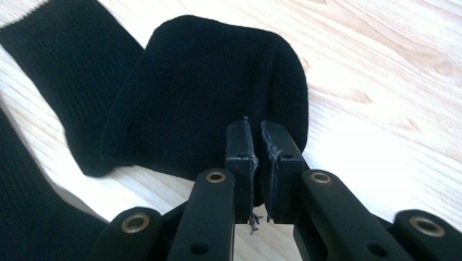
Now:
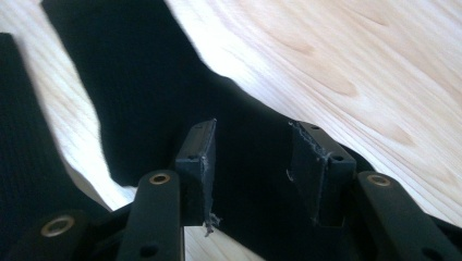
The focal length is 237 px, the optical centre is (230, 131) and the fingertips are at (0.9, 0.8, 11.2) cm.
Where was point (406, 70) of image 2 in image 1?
[352, 37]
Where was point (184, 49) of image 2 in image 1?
[133, 50]
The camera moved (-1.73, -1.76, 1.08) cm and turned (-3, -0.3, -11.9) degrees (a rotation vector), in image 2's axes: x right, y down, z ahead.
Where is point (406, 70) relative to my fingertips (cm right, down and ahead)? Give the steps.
Same point in image 1: (352, 37)
Lens distortion: small
With the camera's turn undone = (352, 37) rotated by (3, 0.3, 11.9) degrees = (374, 50)
Parallax in x = 374 - 406 = -32 px
Pixels from centre = 374 - 230 = 144 px
Depth = (focal length * move right - pixels from centre * move ahead) / parallax = (237 * (-1.73) - 144 * 1.08) / (-32) = (-410.01 - 155.52) / (-32) = -565.53 / (-32) = 17.7 cm
Right of the camera ≈ 13.4 cm
Down from the camera ≈ -4.6 cm
Offset = (right, down, depth) - fingertips = (13.4, -4.6, 17.7) - (0.9, 0.8, 11.2) = (12.5, -5.4, 6.5) cm
Between the fingers? no
